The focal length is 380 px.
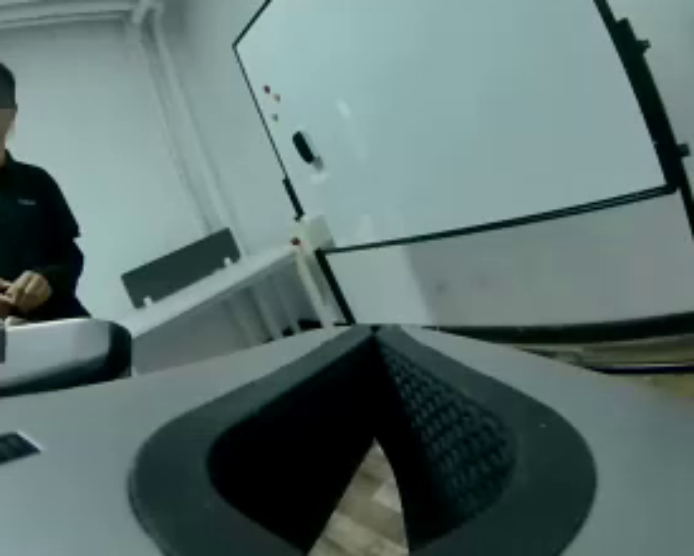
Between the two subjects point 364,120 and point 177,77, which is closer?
point 364,120

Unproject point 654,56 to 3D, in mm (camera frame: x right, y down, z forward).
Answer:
(949, -597, 803)

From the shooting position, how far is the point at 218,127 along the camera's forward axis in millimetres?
2667

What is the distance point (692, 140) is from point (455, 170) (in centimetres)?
82.4

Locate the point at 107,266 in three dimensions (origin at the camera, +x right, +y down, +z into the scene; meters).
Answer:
(-1.523, 0.011, 2.330)

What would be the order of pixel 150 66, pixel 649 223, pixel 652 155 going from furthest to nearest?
pixel 150 66 > pixel 649 223 > pixel 652 155

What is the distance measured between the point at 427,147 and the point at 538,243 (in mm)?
829

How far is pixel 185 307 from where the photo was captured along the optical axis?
2.072 m

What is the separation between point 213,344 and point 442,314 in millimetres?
1605

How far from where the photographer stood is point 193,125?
2.598m

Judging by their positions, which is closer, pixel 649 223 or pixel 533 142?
pixel 533 142

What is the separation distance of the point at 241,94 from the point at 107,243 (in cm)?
131.1

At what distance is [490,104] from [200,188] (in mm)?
2439

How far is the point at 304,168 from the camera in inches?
52.22

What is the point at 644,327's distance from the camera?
4.416ft

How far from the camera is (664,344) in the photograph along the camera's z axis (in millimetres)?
1301

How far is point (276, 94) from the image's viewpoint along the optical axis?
1.231m

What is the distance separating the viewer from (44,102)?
199.7 cm

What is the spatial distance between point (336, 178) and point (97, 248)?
6.217 ft

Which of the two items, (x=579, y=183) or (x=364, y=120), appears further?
(x=364, y=120)

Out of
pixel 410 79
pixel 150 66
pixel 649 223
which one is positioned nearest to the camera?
pixel 410 79

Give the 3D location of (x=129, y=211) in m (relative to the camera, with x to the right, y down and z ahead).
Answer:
(-1.455, -0.365, 2.407)

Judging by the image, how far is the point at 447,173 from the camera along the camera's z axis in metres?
0.900
